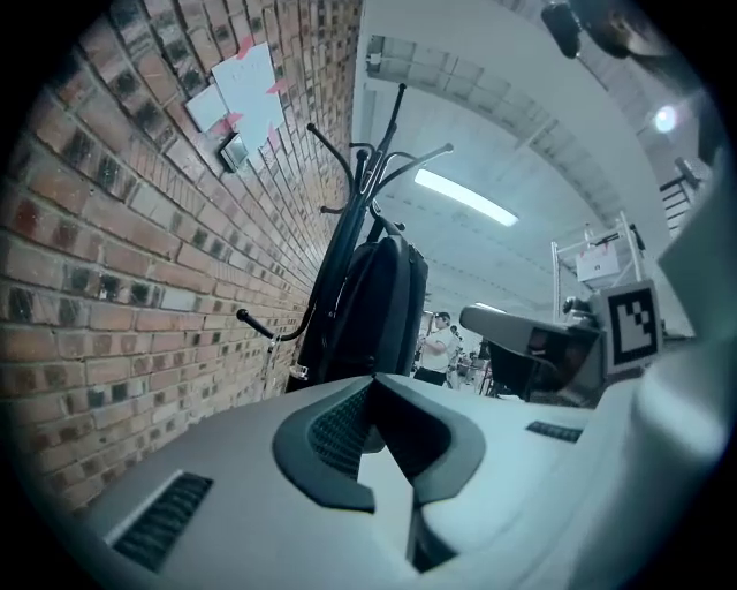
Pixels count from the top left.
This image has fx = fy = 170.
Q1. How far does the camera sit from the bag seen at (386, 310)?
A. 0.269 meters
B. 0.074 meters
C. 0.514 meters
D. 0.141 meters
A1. A. 0.269 meters

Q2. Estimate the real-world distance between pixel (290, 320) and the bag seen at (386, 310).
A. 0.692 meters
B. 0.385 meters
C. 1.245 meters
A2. C. 1.245 meters

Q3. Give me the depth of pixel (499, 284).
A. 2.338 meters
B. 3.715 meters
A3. B. 3.715 meters

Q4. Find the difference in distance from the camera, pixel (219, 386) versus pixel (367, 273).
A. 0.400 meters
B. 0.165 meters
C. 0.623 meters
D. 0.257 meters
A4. D. 0.257 meters

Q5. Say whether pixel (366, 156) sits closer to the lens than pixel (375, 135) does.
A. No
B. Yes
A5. B. Yes

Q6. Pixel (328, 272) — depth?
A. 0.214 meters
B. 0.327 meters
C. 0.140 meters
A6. B. 0.327 meters

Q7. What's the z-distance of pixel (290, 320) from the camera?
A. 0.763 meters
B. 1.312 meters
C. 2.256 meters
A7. B. 1.312 meters

